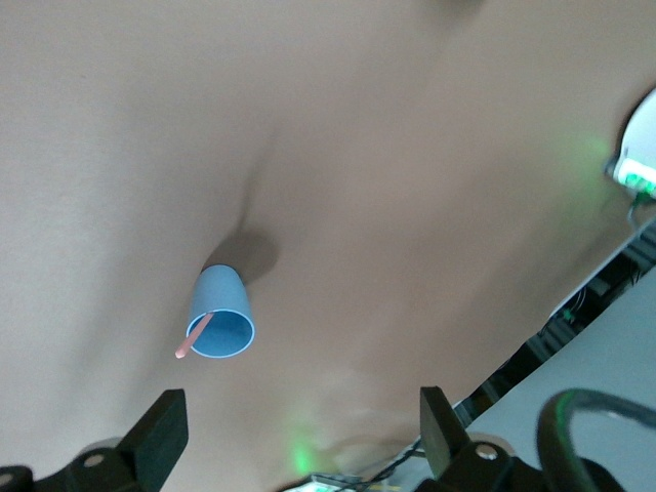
What's the length of the vector from the chopstick located at column 193, row 336 to the point at column 350, row 453? Roughly 64.7 centimeters.
What's the length of the vector from the point at column 152, row 295 to the point at column 544, row 193? Roughly 58.9 centimeters.
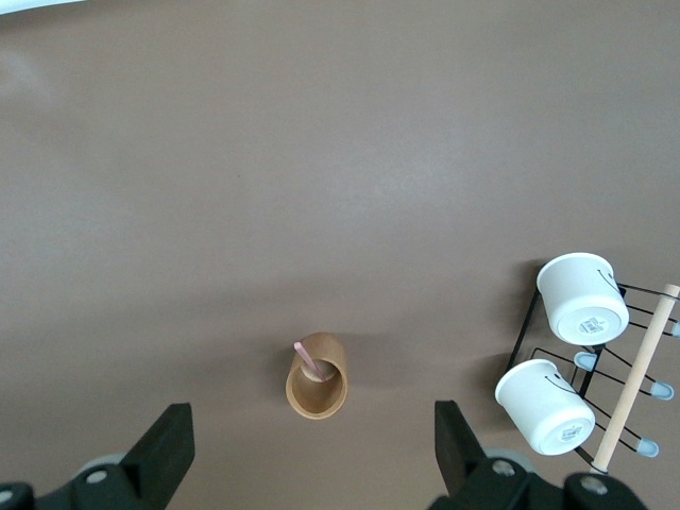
What's the length of the vector from the brown cup located at column 317, row 374 to the point at column 295, row 443? Roughly 13.2 centimeters.
What's the length of the vector from the point at column 353, row 456 to the point at column 423, row 58? Roughly 63.2 centimeters.
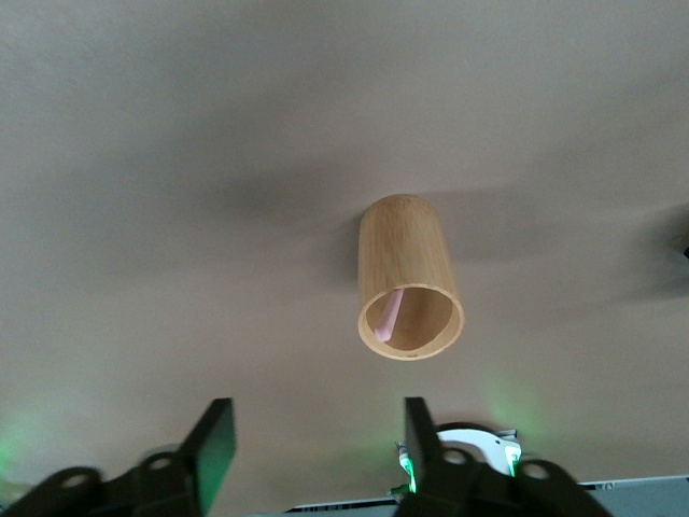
What's the length of the vector from the brown cup located at column 408, row 275 to the point at column 647, row 307? Roughly 34.6 centimeters.
What's the length of the vector from the point at column 329, row 211 to the pale-pink chopstick located at column 390, row 312? Roughly 11.5 centimeters.
